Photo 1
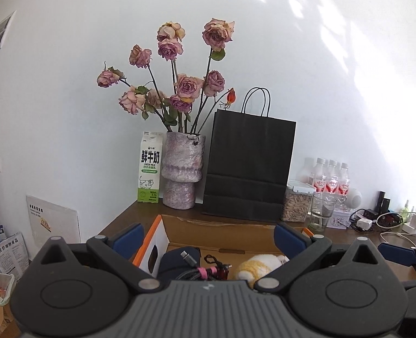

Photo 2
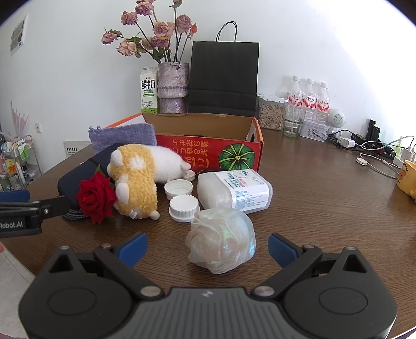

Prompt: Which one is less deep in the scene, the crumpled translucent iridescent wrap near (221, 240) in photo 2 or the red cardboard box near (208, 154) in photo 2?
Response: the crumpled translucent iridescent wrap

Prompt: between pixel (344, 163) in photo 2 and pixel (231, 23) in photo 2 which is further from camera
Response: pixel (231, 23) in photo 2

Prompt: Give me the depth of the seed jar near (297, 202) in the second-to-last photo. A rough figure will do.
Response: 617mm

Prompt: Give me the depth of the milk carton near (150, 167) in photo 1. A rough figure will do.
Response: 638mm

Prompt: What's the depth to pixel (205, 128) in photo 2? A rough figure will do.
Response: 518mm

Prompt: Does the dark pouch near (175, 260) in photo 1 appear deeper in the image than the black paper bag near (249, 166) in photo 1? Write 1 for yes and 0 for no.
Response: 0

